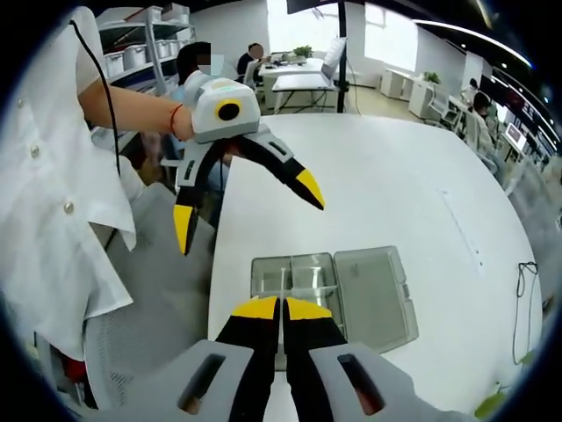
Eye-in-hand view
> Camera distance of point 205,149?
19.0 centimetres.
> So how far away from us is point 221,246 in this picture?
32.8 centimetres.
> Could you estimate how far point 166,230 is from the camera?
25.8 centimetres.
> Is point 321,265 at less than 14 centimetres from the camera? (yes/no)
No.
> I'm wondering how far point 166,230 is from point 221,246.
10.8 centimetres.
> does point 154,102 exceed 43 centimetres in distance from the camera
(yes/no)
No.
